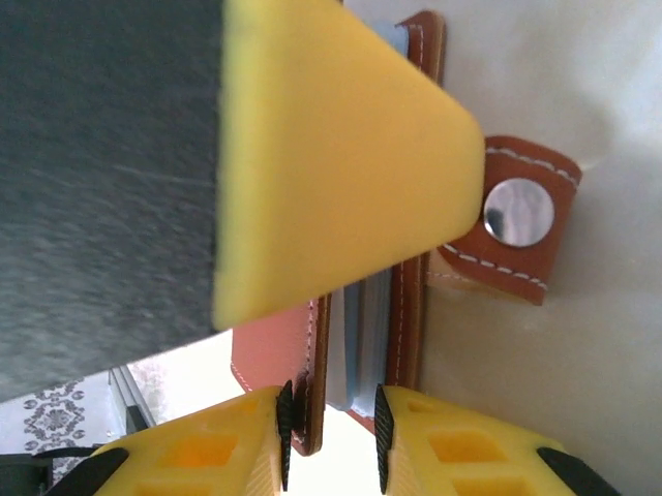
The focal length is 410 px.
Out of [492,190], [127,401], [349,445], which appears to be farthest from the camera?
[127,401]

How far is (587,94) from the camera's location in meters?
0.067

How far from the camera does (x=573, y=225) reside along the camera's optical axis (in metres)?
0.069

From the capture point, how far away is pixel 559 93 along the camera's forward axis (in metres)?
0.070

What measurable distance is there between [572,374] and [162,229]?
70mm

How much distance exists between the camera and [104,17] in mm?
32

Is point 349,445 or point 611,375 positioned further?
point 349,445

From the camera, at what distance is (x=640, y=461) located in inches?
2.43

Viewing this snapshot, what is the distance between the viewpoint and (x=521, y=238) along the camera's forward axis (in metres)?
0.061

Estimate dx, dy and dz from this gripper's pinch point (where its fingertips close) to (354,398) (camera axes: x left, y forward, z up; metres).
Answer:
(-0.005, 0.005, 0.000)

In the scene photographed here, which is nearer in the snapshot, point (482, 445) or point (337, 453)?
point (482, 445)

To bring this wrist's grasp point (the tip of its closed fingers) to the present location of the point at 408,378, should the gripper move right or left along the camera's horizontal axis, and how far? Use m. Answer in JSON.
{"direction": "right", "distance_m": 0.017}

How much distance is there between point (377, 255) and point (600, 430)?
0.173ft

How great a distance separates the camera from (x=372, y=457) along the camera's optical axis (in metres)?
0.113

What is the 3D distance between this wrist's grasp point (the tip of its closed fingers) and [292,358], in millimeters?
15

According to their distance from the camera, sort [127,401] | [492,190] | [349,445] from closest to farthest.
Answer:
[492,190] → [349,445] → [127,401]

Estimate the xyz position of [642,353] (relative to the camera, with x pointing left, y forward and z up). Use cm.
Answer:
(-4.8, 6.1, -1.5)

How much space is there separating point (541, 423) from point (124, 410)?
1.582ft

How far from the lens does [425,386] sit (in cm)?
9.7

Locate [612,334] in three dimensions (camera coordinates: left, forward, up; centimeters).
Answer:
(-4.5, 6.4, -1.3)

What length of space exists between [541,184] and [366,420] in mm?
75

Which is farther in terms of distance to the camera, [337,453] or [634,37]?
[337,453]

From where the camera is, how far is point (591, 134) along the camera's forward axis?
6.6 cm

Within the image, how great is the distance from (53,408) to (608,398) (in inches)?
27.30

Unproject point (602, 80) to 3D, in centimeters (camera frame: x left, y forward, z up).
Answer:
(-4.4, 6.5, 2.8)

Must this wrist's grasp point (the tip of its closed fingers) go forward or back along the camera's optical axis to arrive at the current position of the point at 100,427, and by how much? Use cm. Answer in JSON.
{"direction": "forward", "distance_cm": 50.9}
